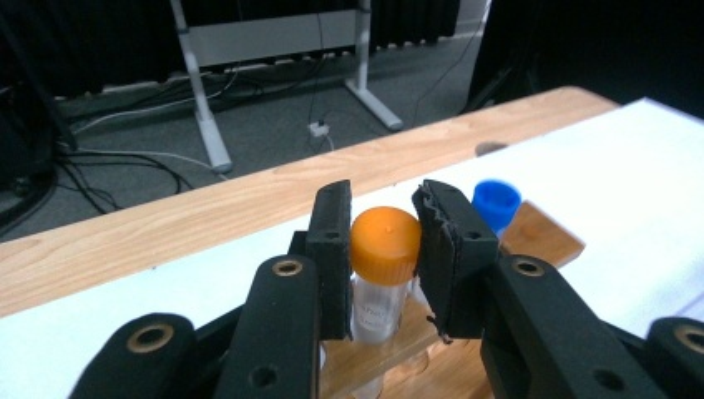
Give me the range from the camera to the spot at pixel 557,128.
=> 18 inches, roughly.
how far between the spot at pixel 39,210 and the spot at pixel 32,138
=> Around 9 inches, point to point.
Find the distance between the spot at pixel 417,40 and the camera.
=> 91 inches from the camera.
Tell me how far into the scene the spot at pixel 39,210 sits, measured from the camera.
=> It's 45 inches away.
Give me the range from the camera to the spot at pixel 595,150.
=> About 15 inches.
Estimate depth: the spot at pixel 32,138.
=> 46 inches.
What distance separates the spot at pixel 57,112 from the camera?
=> It's 45 inches away.
